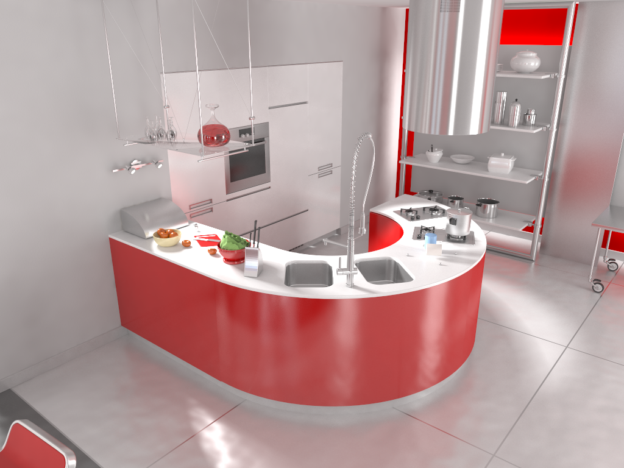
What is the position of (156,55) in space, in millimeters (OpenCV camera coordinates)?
(-1180, -1356, 4112)

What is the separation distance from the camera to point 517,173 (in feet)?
18.7

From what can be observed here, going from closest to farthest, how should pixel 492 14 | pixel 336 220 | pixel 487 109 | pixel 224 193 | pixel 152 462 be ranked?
pixel 152 462
pixel 492 14
pixel 487 109
pixel 224 193
pixel 336 220

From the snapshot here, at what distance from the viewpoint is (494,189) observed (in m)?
6.27

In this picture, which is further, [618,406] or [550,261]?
[550,261]

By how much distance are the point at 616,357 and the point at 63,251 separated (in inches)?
165

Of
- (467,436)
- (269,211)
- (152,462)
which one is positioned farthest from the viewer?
(269,211)

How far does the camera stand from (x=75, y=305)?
4.04 m

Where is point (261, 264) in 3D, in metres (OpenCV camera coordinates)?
(-0.32, 0.20, 3.48)

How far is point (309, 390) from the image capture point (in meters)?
3.41

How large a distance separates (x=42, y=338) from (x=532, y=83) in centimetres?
518

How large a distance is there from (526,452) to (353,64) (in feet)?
14.4

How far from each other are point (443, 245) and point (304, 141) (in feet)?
7.64

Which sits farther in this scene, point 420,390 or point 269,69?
point 269,69

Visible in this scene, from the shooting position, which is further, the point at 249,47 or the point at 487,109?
the point at 487,109

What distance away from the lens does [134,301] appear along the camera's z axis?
4.15 meters

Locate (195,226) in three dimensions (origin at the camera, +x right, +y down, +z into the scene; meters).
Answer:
(-0.89, -0.06, 4.16)

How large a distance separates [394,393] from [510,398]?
0.84 m

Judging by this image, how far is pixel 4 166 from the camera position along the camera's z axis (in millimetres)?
3437

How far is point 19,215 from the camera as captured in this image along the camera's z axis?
11.7ft

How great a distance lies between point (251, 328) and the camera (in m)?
3.38

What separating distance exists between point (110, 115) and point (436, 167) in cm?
354

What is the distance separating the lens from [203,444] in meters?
3.26
